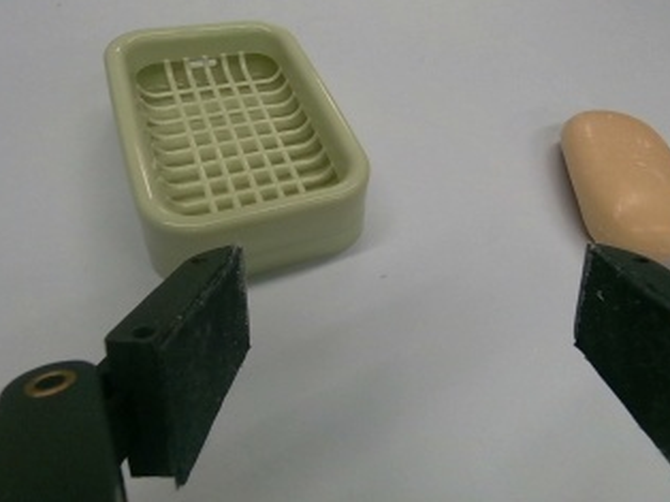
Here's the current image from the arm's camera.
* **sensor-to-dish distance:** 8 in.
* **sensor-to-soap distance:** 8 in.
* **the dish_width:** 3 in.
